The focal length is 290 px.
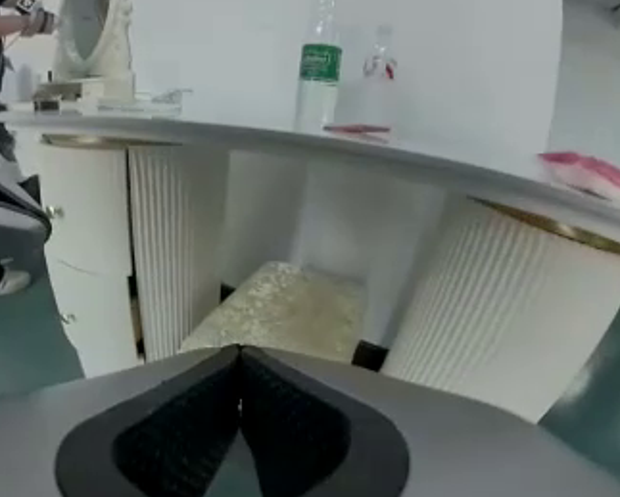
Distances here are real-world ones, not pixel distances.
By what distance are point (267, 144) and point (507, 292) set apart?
0.289 meters

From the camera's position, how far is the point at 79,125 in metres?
0.242

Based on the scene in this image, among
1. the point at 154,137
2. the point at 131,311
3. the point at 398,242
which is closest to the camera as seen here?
the point at 154,137

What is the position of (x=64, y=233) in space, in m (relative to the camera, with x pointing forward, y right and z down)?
(0.372, -0.403, -0.015)

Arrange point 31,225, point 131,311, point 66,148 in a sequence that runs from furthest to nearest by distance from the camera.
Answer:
1. point 131,311
2. point 66,148
3. point 31,225

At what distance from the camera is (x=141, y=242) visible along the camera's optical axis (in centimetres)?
40.7

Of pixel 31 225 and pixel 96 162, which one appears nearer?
pixel 31 225

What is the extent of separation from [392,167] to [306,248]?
2.220ft

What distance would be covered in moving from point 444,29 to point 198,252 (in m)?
0.695

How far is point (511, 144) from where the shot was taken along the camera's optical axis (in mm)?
585

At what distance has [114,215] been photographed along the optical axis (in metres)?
0.368

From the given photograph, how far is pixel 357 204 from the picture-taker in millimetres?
775

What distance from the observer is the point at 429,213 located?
0.726m

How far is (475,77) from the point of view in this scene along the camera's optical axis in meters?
0.546

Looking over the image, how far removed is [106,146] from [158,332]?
0.367m

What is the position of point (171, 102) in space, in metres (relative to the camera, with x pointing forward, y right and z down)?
(0.542, -0.301, -0.326)

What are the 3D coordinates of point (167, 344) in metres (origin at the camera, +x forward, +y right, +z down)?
(0.541, -0.283, 0.206)

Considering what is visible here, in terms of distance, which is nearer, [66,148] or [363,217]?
[66,148]

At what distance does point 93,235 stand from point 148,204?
0.109 metres

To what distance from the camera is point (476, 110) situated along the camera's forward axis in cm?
57.3

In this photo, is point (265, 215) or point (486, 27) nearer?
point (486, 27)

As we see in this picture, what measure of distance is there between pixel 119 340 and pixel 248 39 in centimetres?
80.2

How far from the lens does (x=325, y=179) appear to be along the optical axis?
2.534ft
